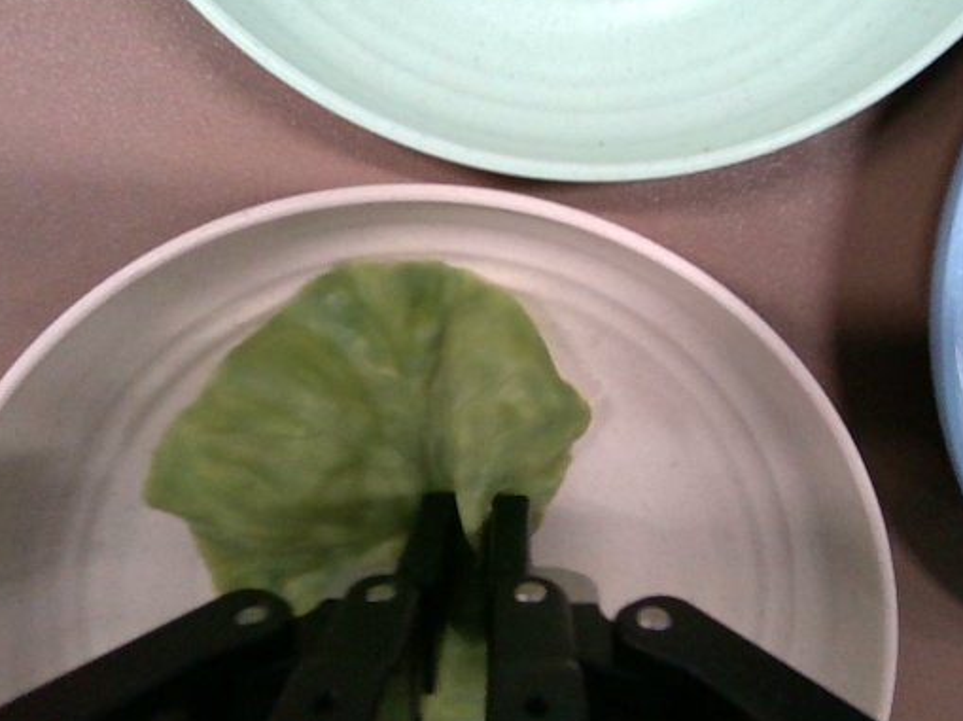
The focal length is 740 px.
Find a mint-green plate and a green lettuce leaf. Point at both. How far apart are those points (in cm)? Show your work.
Mint-green plate: pixel (562, 0), depth: about 14.8 cm
Green lettuce leaf: pixel (403, 381), depth: about 15.3 cm
Difference across the image: about 8.4 cm
Depth difference = 15.3 - 14.8 = 0.5 cm
Total distance = sqrt(difference across the image^2 + depth difference^2) = sqrt(8.4^2 + 0.5^2) = 8.4 cm
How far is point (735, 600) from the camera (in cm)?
16.4
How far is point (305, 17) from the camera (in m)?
0.14
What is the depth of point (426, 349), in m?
0.15
